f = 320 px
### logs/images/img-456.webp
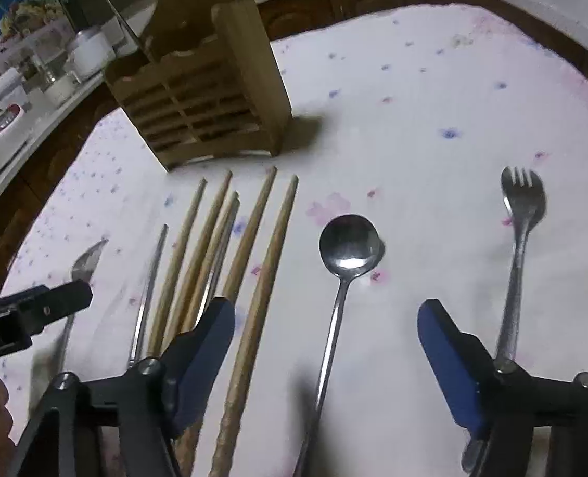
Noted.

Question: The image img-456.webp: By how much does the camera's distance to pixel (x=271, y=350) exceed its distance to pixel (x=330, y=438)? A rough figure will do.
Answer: Roughly 4 centimeters.

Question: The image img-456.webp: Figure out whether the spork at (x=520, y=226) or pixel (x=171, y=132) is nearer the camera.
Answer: The spork at (x=520, y=226).

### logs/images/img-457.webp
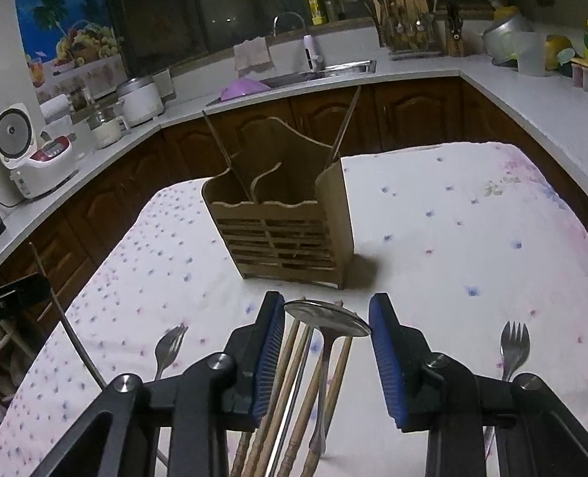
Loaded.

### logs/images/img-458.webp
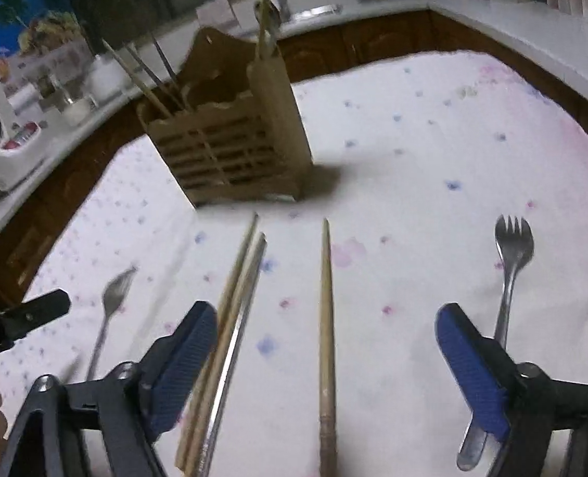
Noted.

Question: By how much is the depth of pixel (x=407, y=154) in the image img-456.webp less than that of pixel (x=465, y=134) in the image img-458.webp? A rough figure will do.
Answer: 8 centimeters.

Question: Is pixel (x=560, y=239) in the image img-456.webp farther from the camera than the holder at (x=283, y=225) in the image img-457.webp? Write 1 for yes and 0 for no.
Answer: 0

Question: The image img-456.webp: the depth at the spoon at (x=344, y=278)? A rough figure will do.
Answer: Roughly 17 centimeters.

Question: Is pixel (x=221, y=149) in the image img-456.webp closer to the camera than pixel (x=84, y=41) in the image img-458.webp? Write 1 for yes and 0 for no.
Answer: 1

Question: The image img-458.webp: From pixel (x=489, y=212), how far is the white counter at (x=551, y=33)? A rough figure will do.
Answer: Roughly 49 centimeters.

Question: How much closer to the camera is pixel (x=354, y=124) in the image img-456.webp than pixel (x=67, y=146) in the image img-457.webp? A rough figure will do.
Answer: 79 centimeters.

